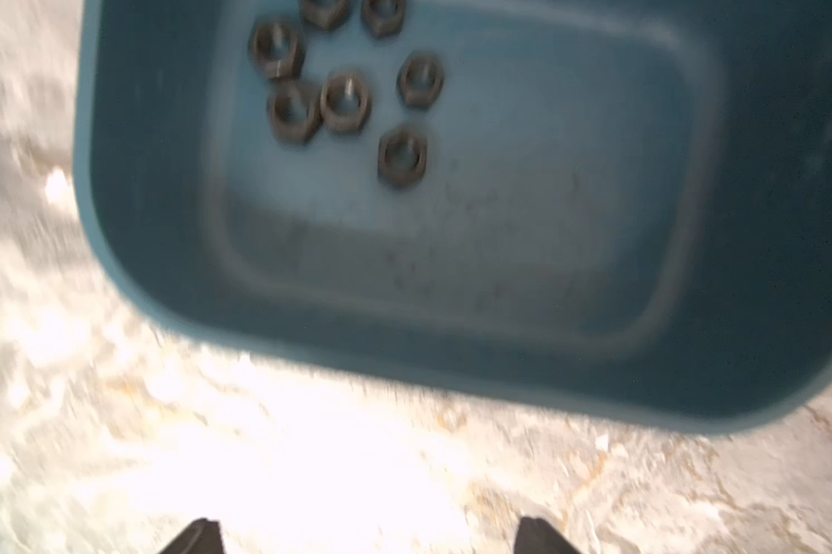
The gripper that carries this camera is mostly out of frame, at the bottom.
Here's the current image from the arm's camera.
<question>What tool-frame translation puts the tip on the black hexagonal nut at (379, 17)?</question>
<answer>Right 0.001 m, up 0.128 m and forward 0.142 m.</answer>
